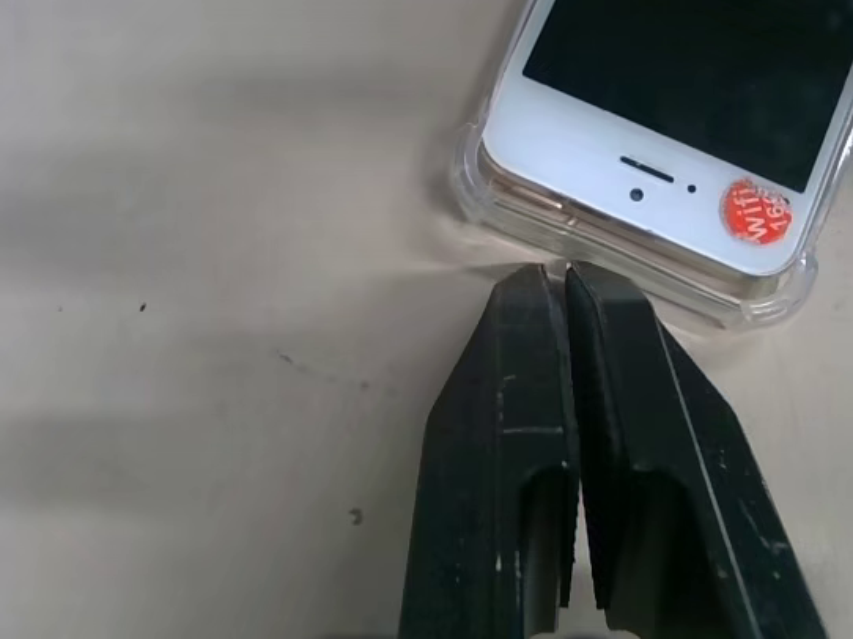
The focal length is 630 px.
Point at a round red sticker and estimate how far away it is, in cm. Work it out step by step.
Position in the image: (759, 213)
Edge pixels: (722, 198), (786, 232)
Size in the image = √((786 − 722)² + (232 − 198)²) = 72 px
True size ≈ 1.1 cm
Distance = focal length × true size ÷ size in the image = 630 × 1.1 ÷ 72 = 9.6 cm
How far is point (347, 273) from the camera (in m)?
0.102
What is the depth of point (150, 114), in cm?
10.7
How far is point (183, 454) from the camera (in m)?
0.094
